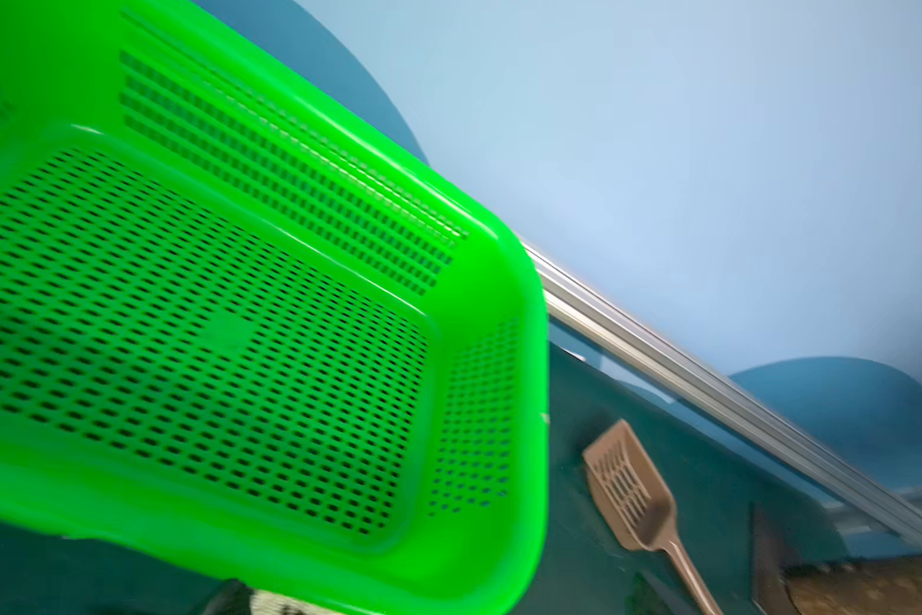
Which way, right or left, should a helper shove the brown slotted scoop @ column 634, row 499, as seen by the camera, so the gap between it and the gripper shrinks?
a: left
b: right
a
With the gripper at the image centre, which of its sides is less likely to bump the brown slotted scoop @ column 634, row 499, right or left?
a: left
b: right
a
